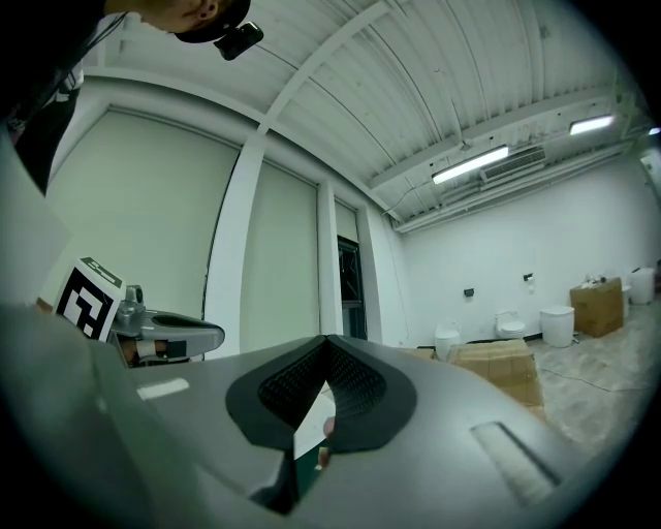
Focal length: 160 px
The surface at [430, 282] is at a depth of 2.53 metres.
The estimated distance from the surface at [450, 341] to the surface at [257, 318] is 2.39 metres.
Relative to the camera, the surface at [324, 319] sits at a depth of 1.36 metres.
